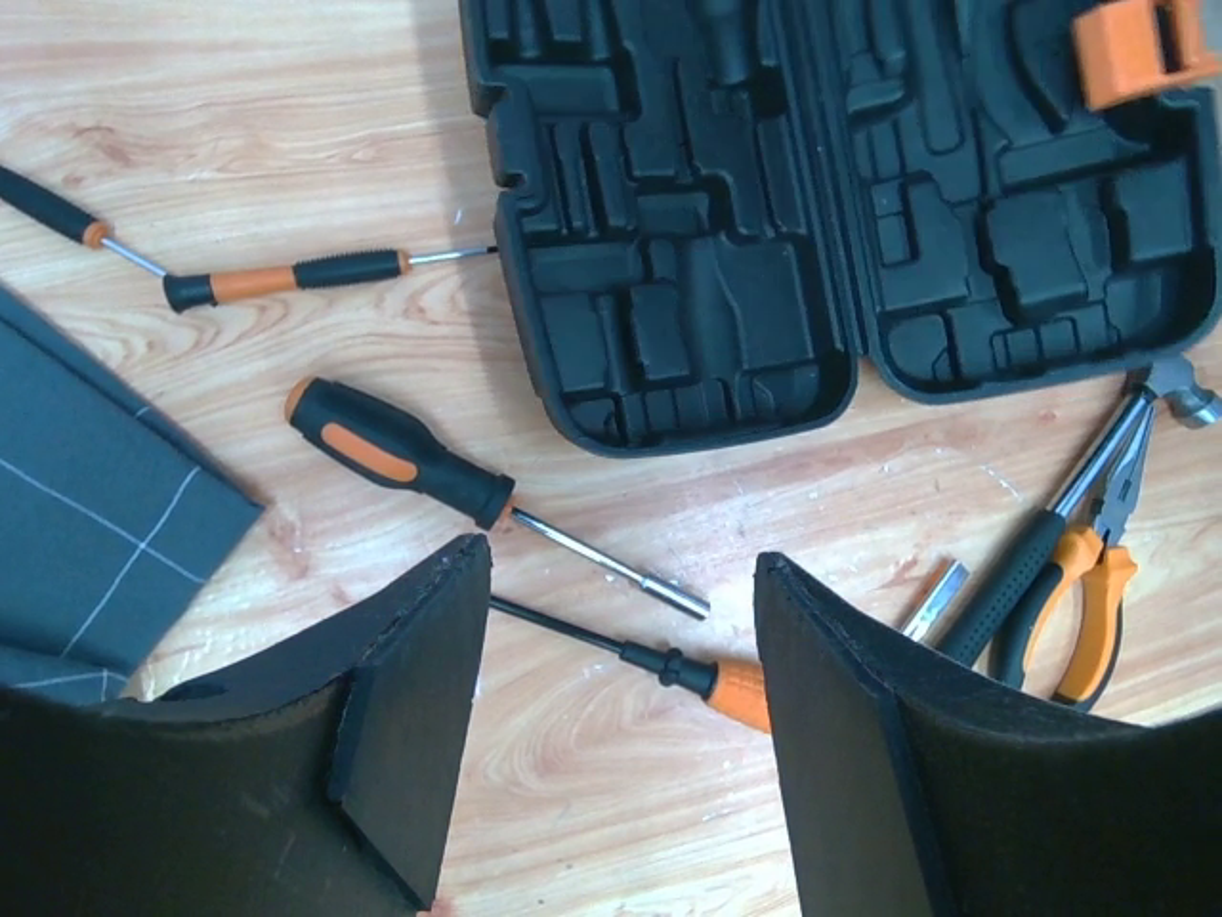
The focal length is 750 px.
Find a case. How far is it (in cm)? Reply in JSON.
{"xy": [760, 191], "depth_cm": 33.0}
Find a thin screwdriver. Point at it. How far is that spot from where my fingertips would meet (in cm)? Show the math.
Where the fingertips would meet: at (619, 558), depth ≈ 14.9 cm
Thin screwdriver: at (363, 430), depth ≈ 29.2 cm
Forward = object depth − fingertip depth = 29.2 − 14.9 = 14.3 cm
Right of the fingertips ≈ -10.1 cm
Down from the fingertips ≈ -3.2 cm
Straight-line distance = √(forward² + right² + down²) = √(14.3² + (-10.1)² + (-3.2)²) = 17.8 cm
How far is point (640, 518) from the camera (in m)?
0.340
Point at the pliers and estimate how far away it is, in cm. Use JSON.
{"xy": [1089, 554], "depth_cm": 35.6}
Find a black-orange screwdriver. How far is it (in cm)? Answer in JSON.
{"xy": [188, 291], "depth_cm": 29.7}
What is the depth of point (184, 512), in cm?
29.6
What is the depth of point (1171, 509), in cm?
38.7
